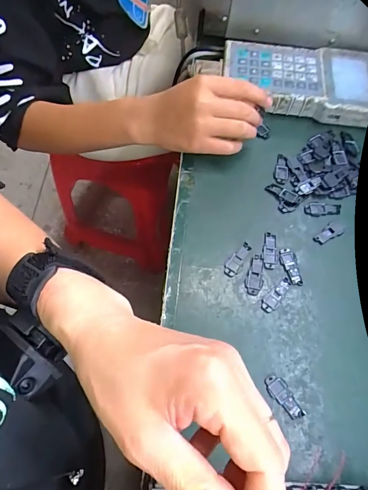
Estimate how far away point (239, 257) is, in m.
0.357
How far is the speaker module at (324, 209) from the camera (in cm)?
39.3
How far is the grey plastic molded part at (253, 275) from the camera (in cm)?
35.2
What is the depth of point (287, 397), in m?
0.304
